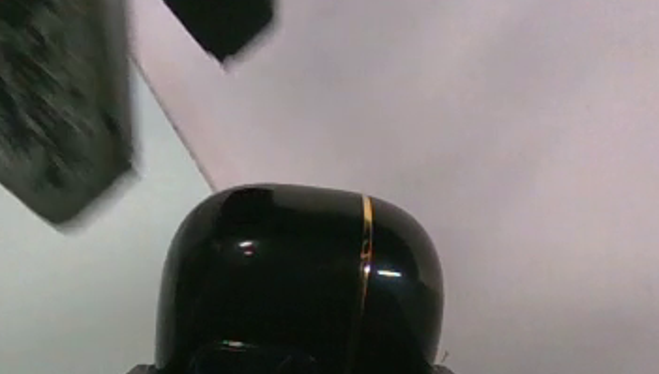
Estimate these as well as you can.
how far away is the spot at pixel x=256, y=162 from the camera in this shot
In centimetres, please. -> 60.1 centimetres
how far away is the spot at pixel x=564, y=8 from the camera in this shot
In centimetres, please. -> 44.8 centimetres
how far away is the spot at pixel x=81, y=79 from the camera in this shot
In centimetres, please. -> 7.3 centimetres
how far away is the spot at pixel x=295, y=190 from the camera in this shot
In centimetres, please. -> 12.8 centimetres
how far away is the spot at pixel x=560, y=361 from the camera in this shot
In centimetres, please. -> 47.3 centimetres
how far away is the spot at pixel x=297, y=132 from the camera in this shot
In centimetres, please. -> 57.4 centimetres
